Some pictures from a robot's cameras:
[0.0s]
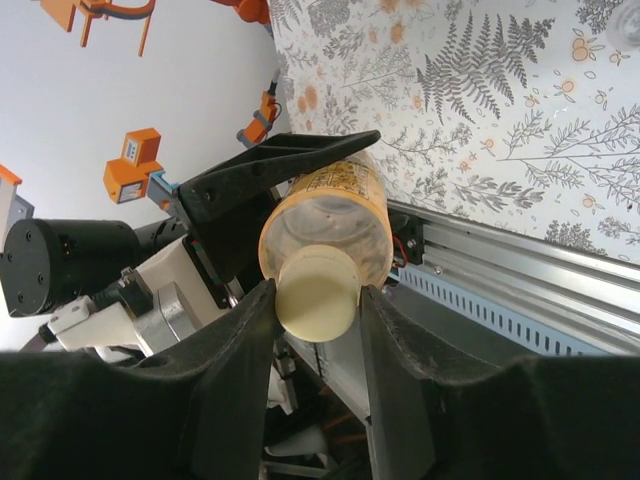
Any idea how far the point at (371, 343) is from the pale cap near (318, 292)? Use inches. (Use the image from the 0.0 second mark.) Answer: 1.4
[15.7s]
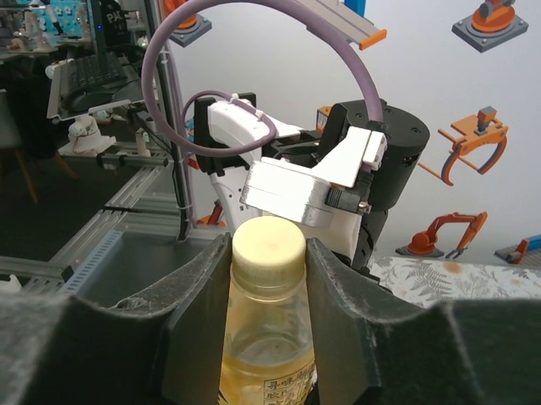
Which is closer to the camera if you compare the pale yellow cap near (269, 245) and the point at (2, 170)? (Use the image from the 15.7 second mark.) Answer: pale yellow cap near (269, 245)
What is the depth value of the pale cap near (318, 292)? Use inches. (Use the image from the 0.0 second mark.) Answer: 5.5
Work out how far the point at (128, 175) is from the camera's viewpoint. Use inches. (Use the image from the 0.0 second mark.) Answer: 27.8
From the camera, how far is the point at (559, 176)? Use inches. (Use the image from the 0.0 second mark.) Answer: 13.4
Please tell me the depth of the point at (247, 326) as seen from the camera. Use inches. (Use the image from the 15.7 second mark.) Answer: 5.5
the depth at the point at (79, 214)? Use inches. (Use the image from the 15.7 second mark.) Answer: 91.7
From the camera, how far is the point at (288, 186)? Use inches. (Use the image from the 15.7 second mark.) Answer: 6.2
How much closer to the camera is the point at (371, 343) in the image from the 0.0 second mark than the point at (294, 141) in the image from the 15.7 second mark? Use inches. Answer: 9.4
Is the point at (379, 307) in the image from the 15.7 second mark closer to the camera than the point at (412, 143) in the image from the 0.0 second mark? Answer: yes
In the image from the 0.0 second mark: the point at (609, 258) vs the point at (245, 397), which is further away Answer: point at (609, 258)
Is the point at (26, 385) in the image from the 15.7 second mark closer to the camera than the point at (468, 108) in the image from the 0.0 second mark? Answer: yes
